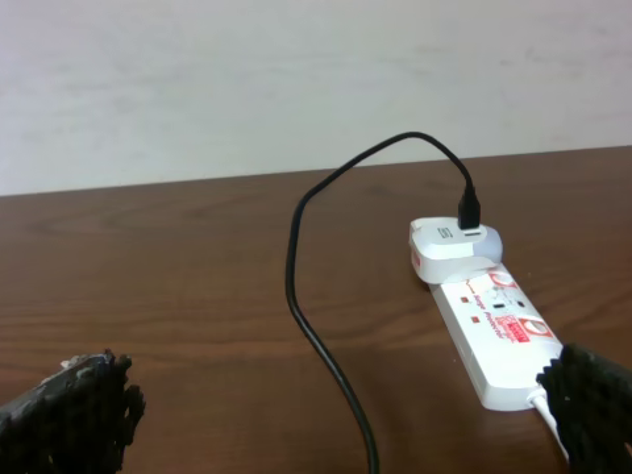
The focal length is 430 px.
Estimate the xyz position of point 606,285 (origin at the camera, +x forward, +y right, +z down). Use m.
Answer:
(0.367, 0.256, 0.042)

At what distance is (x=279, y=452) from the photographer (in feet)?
0.857

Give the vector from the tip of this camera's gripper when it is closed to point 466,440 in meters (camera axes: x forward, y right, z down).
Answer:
(0.162, 0.089, 0.089)

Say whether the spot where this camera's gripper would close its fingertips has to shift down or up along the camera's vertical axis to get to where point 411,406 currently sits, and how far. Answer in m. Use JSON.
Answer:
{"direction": "down", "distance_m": 0.077}

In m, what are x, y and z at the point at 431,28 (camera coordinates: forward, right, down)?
(0.534, 0.146, -0.265)

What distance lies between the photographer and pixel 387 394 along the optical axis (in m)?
0.290

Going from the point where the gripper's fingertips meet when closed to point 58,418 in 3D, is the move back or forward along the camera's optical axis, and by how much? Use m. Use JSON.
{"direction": "back", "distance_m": 0.019}

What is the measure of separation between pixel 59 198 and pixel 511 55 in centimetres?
65.0

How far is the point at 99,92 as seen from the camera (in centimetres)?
55.5

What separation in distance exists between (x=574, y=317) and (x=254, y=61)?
18.04 inches

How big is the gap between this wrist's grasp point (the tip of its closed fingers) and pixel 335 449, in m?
0.190

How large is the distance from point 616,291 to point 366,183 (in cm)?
31.3

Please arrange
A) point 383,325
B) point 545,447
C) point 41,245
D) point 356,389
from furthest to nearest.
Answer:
point 41,245
point 383,325
point 356,389
point 545,447

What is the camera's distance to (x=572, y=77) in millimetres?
572

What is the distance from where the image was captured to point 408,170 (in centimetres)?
60.4

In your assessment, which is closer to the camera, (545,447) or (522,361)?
(545,447)

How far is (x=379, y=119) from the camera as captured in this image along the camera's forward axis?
593 millimetres

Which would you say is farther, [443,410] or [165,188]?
[165,188]

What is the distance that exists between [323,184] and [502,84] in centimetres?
28.2

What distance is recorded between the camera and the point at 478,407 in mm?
275

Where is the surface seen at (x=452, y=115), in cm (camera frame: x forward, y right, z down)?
(59.4, 19.2, -17.1)

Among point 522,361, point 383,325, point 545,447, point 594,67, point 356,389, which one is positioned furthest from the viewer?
point 594,67

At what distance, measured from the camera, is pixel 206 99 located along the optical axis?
1.862 feet

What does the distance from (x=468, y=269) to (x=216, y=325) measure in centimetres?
21.2

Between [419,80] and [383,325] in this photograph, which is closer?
[383,325]

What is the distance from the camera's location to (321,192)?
1.846ft

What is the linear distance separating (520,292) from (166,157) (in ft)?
1.600
